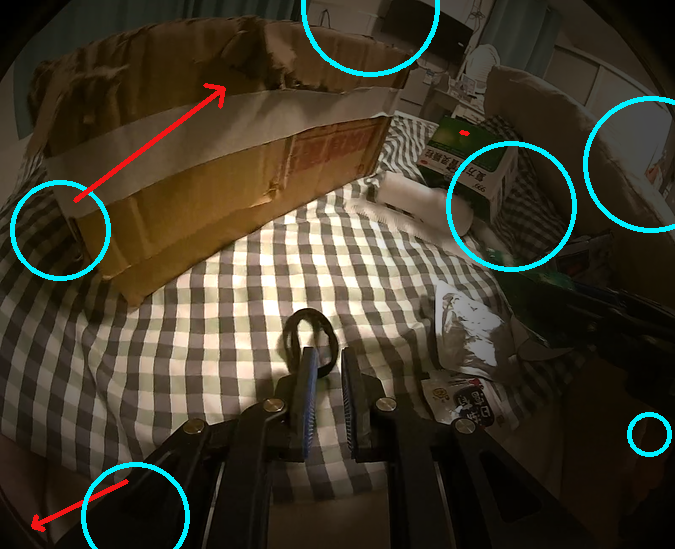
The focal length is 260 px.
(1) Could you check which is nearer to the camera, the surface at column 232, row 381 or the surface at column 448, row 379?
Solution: surface at column 232, row 381
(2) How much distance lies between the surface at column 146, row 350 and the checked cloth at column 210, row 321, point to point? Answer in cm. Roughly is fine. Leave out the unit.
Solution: 4
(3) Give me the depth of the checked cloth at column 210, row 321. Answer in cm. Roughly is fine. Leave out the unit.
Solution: 14
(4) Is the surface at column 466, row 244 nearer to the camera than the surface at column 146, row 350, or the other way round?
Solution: surface at column 146, row 350
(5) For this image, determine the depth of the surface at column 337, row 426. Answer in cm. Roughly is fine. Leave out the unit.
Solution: 12
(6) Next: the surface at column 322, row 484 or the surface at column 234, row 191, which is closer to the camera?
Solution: surface at column 322, row 484
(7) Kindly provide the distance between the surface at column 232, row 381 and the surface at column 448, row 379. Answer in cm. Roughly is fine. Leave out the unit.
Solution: 13
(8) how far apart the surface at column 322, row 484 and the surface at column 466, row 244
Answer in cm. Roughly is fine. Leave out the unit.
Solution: 24
